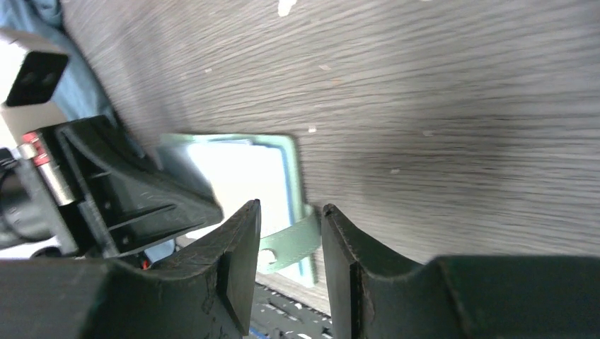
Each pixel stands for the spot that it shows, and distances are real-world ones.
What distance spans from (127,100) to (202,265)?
12.17 inches

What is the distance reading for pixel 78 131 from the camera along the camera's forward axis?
200 mm

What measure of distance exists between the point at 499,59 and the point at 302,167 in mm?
107

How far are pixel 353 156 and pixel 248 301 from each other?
0.08 metres

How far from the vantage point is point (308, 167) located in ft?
0.58

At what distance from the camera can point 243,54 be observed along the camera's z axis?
0.597 ft

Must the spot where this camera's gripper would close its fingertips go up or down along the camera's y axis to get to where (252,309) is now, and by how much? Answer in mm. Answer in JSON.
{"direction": "down", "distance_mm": 108}

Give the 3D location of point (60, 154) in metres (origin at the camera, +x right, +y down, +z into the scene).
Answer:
(-0.152, -0.012, 0.195)

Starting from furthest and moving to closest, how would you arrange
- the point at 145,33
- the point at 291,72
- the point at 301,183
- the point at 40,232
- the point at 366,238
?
the point at 145,33
the point at 40,232
the point at 301,183
the point at 291,72
the point at 366,238

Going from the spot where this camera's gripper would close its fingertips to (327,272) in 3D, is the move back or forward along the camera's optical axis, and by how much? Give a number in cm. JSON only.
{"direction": "back", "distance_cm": 3.2}

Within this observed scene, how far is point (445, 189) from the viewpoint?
126 millimetres

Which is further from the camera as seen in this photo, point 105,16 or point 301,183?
point 105,16

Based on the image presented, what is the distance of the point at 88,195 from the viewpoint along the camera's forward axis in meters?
0.20

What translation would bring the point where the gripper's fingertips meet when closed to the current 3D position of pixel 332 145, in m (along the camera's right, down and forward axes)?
(0.022, -0.032, 0.010)

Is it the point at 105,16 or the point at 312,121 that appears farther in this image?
the point at 105,16

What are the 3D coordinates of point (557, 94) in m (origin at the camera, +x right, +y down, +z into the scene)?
(0.081, -0.024, 0.094)

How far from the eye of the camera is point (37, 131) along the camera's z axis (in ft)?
0.61

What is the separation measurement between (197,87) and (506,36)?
193 millimetres

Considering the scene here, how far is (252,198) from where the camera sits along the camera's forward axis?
214mm

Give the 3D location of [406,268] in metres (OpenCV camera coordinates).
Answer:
(0.026, 0.023, 0.073)

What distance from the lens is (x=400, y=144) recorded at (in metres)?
0.13

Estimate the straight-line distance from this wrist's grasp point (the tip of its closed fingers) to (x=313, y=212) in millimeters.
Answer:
33

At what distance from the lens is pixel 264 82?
0.581 feet

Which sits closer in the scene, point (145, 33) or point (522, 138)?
point (522, 138)

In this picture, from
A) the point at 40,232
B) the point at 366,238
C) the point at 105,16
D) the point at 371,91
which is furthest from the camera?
the point at 105,16

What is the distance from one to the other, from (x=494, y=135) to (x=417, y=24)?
5.0 centimetres

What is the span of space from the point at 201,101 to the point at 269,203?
0.10 meters
